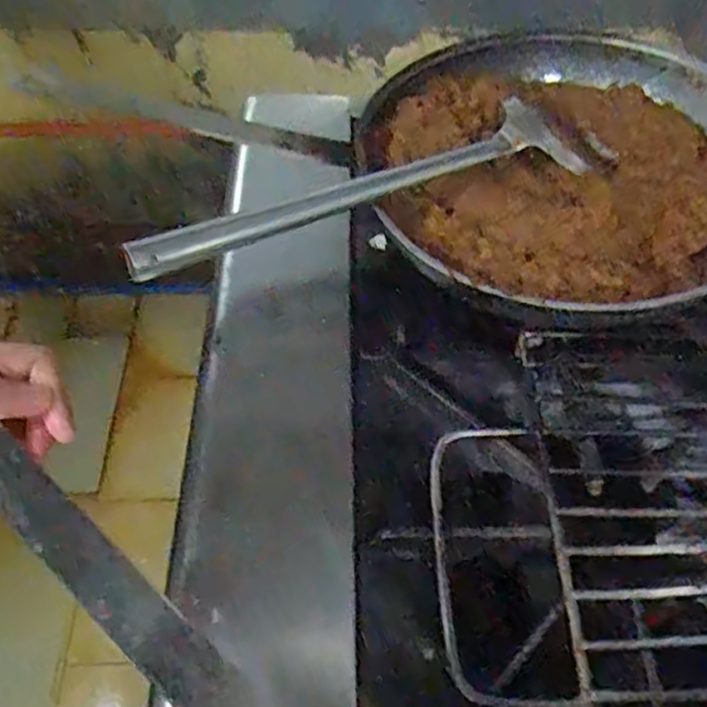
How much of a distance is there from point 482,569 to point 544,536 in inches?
1.60

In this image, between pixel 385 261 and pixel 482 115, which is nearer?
pixel 385 261

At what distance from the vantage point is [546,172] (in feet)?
1.587

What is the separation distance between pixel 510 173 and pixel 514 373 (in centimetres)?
14.7

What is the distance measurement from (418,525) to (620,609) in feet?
0.384

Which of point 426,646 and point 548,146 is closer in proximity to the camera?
point 426,646

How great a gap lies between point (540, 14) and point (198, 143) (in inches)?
12.03

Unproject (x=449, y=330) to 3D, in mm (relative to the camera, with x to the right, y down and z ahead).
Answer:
(67, -16, 463)

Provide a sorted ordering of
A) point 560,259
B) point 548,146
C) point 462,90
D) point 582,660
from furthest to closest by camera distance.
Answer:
1. point 462,90
2. point 548,146
3. point 560,259
4. point 582,660

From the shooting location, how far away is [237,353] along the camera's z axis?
48.5cm

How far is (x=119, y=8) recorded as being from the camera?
11.79 inches

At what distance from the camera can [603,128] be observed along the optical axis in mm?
536

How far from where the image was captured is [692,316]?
453mm

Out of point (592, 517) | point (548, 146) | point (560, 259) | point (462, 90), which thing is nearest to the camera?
point (592, 517)

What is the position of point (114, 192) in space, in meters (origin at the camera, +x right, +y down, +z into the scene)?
(-0.175, -0.117, 0.483)

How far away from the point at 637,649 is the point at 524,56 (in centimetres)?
45.9

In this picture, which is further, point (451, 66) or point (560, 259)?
point (451, 66)

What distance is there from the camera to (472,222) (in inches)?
18.43

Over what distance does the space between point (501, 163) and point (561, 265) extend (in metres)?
0.097

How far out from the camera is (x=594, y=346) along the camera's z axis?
450 mm

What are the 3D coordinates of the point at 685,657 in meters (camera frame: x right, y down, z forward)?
(0.170, 0.156, 0.339)

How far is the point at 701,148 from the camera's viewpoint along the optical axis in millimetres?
518

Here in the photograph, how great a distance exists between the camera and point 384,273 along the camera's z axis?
486 mm
